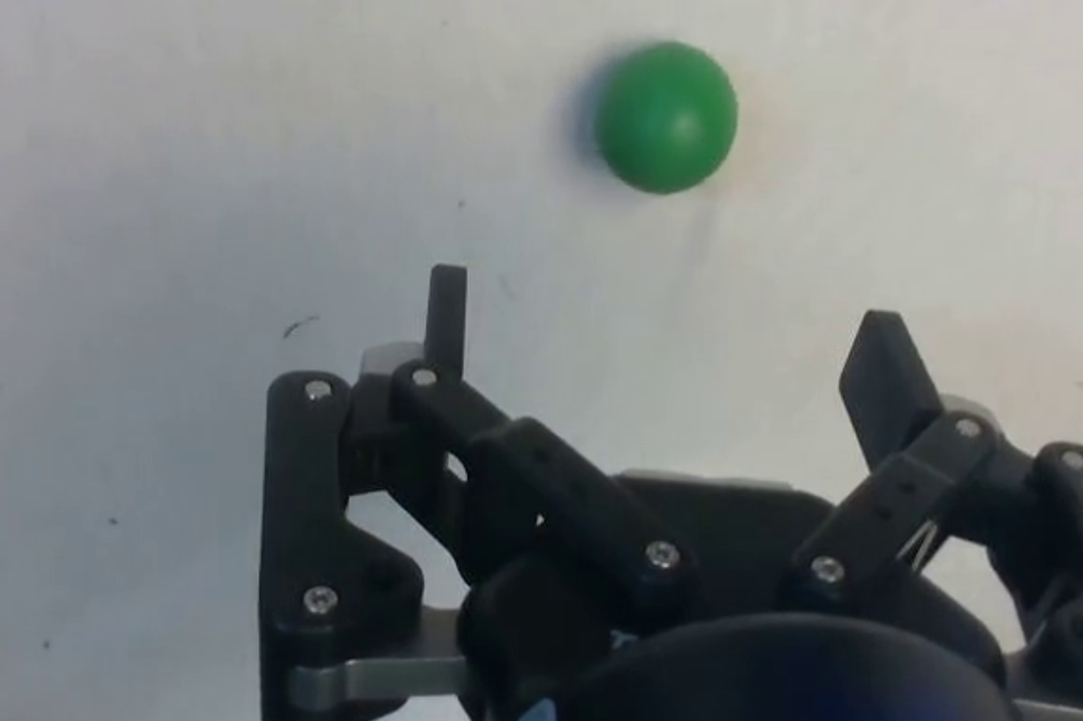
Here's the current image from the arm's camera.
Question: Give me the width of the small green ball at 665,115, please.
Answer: 0.041 meters

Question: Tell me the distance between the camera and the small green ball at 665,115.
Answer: 0.333 meters

